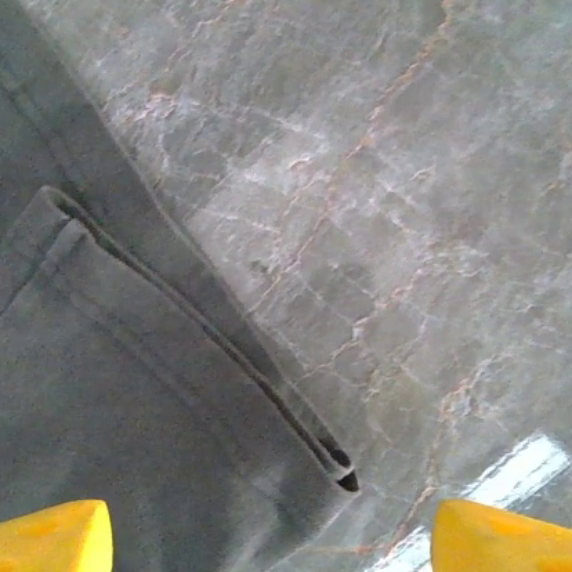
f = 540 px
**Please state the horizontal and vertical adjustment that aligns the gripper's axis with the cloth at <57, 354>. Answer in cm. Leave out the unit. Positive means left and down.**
(7.7, 2.4)

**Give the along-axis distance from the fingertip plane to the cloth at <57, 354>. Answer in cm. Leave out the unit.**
10.2

